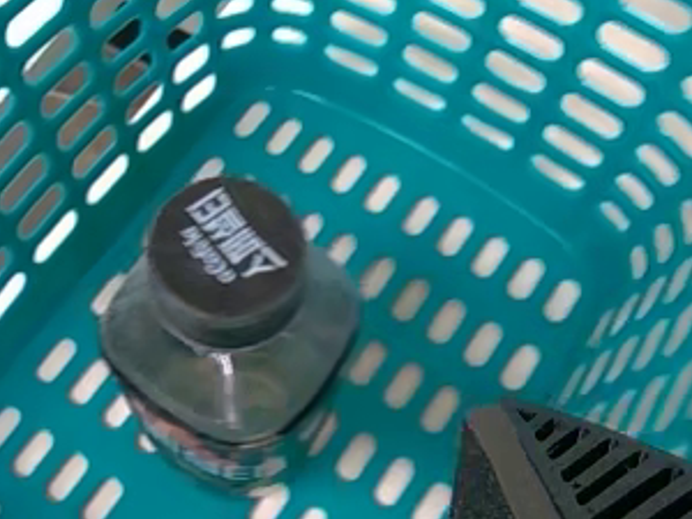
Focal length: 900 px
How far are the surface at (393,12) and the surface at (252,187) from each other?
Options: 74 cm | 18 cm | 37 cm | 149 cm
18 cm
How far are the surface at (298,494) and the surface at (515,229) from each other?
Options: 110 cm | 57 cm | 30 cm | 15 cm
15 cm
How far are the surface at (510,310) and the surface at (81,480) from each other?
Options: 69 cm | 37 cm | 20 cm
20 cm
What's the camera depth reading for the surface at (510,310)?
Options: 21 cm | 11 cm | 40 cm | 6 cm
40 cm
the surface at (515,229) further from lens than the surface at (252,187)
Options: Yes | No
Yes
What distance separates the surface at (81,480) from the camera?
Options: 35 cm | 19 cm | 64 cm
35 cm
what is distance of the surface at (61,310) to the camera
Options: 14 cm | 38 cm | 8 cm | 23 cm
38 cm
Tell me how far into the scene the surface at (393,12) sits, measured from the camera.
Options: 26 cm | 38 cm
38 cm
